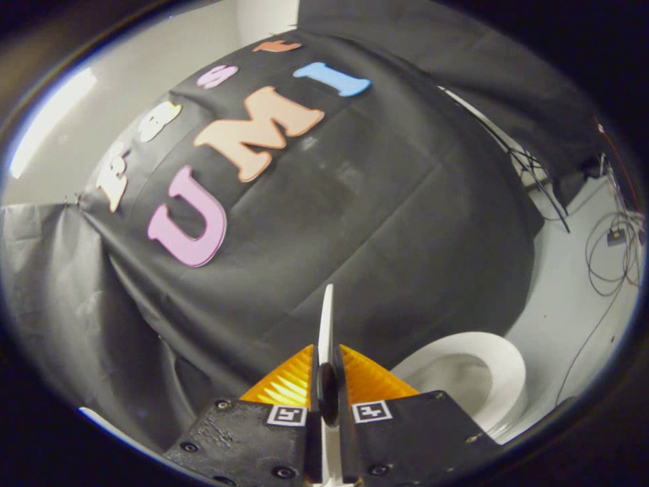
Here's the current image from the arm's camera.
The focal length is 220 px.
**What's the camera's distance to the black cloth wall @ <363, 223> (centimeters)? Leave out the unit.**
54.5

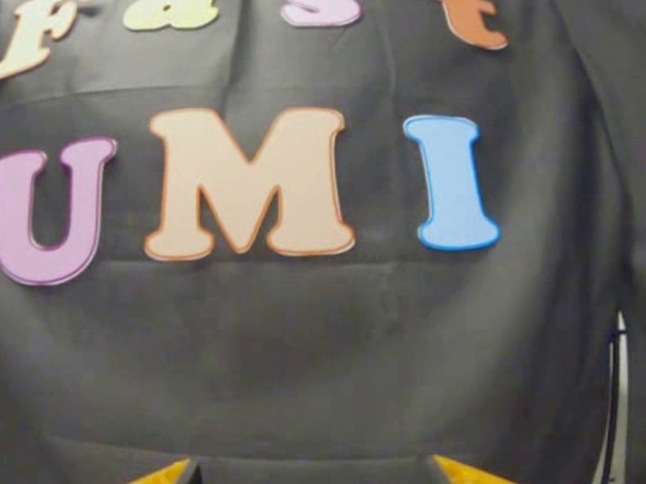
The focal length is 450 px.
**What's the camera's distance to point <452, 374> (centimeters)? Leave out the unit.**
72.4

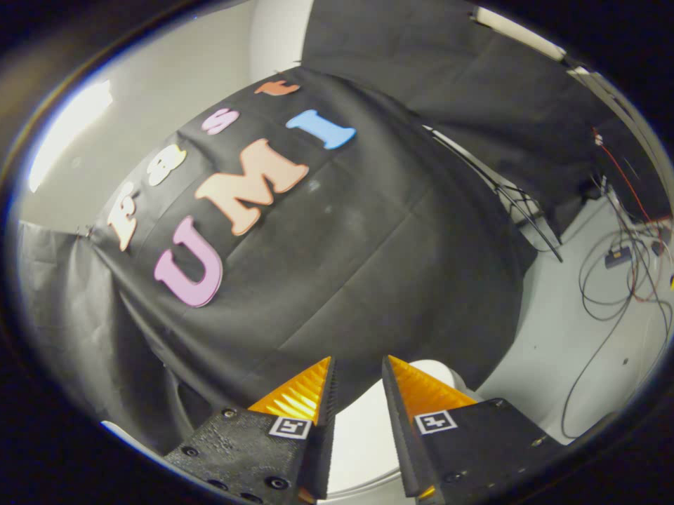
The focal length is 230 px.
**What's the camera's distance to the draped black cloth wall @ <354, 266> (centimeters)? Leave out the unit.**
65.6

